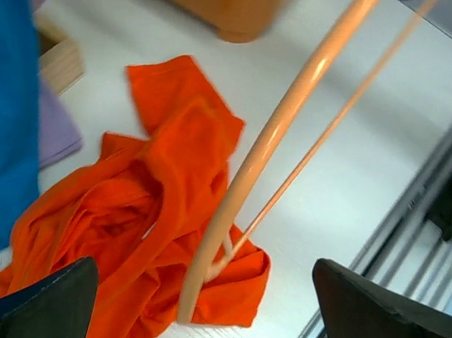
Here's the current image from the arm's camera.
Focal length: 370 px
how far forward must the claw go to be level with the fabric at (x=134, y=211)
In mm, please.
142 millimeters
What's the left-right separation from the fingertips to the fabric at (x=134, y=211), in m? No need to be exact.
left 0.07 meters
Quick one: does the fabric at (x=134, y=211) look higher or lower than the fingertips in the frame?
higher
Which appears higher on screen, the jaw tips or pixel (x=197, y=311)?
the jaw tips
